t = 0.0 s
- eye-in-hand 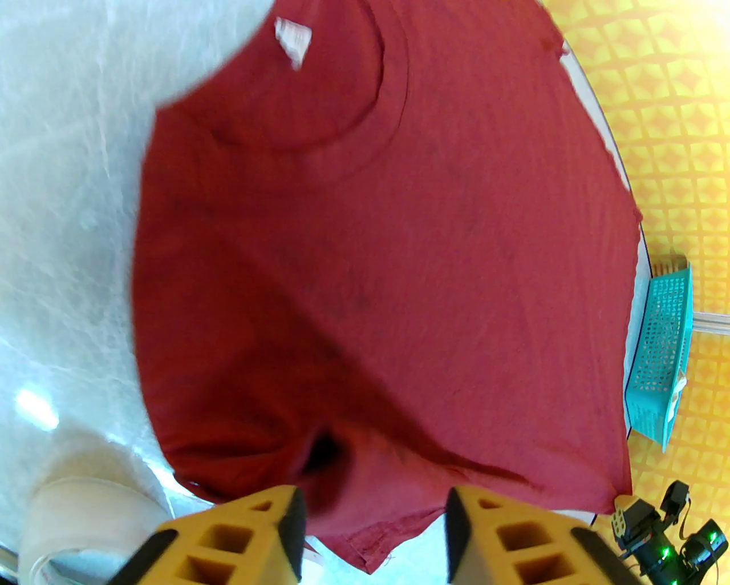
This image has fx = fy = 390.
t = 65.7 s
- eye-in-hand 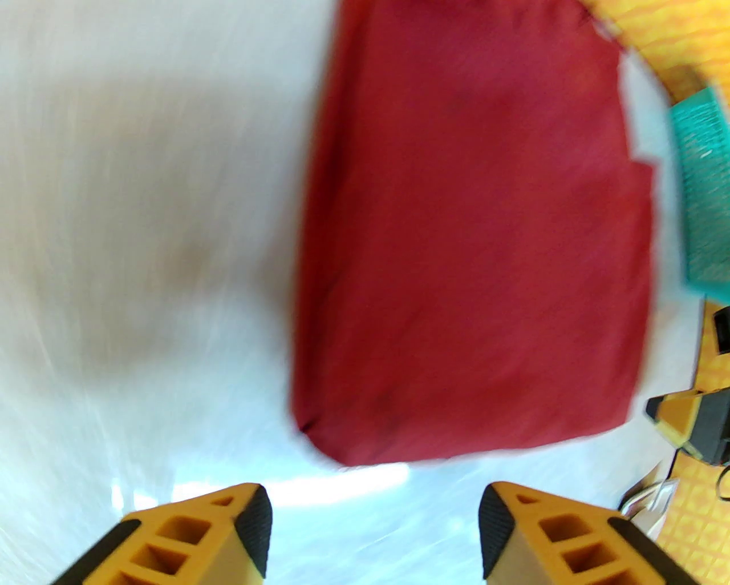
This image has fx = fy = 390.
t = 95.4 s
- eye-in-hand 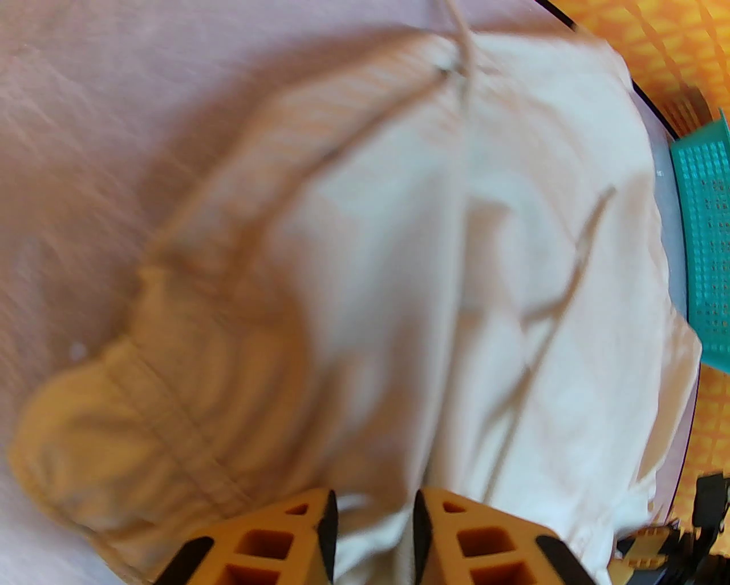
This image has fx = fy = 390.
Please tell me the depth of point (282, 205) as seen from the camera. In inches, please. 3.6
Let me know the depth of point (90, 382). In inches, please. 2.8
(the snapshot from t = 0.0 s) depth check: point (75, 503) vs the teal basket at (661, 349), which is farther teal basket at (661, 349)
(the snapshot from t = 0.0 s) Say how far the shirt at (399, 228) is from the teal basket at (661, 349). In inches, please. 24.8
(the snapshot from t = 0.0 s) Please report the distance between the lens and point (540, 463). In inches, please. 13.1
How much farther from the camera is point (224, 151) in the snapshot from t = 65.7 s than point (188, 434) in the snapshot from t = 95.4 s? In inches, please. 1.8
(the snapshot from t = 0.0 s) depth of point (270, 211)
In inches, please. 6.5
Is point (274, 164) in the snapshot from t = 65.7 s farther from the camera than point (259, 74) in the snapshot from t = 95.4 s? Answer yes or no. yes
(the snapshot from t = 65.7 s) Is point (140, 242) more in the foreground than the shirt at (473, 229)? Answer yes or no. yes
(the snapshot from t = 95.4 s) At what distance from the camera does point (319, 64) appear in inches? 4.0
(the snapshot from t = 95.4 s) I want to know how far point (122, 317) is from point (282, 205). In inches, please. 1.9
